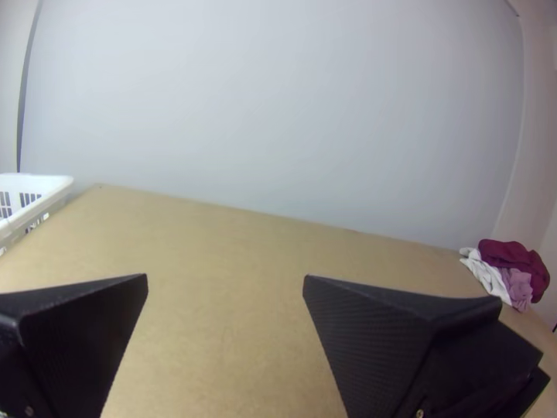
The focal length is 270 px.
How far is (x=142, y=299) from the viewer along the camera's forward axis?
0.093m

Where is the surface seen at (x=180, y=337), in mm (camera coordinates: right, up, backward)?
(-86, -121, -215)

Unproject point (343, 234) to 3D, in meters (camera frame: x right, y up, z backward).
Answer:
(0.150, -0.056, -0.595)

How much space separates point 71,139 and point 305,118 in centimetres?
63.3

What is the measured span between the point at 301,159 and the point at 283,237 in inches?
10.50

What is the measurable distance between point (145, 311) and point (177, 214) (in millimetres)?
248

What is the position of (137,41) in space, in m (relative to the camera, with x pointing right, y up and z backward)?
(-0.326, 0.427, -0.500)

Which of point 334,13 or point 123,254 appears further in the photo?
point 334,13

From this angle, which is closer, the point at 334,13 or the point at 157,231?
the point at 157,231

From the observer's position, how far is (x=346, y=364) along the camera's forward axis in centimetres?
7.8

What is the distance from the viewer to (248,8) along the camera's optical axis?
1.719 ft

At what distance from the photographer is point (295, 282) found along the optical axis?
36.2cm

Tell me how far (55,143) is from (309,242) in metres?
0.720

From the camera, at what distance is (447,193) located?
0.803 meters

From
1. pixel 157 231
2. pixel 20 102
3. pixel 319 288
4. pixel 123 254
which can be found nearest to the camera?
pixel 319 288

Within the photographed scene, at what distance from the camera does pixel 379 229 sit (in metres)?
0.799

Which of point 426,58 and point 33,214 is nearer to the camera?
point 33,214

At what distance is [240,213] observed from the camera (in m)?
0.538

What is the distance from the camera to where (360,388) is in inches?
2.72

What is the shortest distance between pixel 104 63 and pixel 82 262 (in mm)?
548

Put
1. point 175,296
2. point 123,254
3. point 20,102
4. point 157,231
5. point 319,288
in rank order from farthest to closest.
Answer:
point 20,102 → point 157,231 → point 123,254 → point 175,296 → point 319,288

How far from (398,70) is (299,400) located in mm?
786

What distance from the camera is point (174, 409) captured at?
146 millimetres
